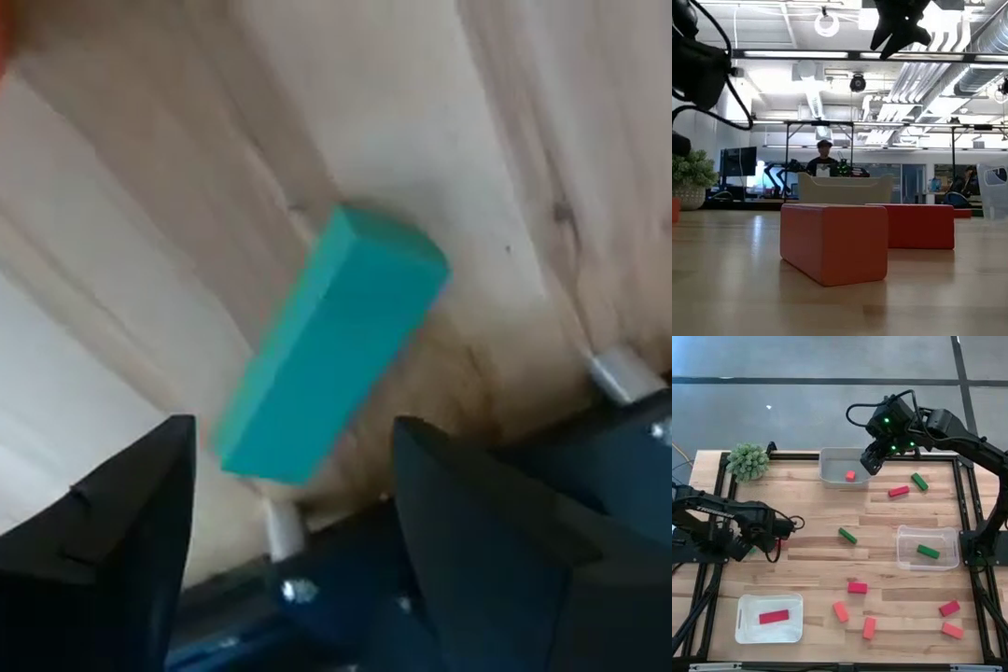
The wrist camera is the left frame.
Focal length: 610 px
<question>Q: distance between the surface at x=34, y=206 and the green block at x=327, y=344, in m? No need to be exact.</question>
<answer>0.07 m</answer>
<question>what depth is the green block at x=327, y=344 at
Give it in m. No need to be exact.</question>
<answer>0.13 m</answer>
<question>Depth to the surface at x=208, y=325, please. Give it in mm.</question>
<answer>135 mm</answer>
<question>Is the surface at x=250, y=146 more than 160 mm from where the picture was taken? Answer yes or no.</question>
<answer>No</answer>
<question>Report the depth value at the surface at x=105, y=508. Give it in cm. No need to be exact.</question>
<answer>7 cm</answer>
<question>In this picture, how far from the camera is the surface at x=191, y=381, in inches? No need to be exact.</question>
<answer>6 in</answer>
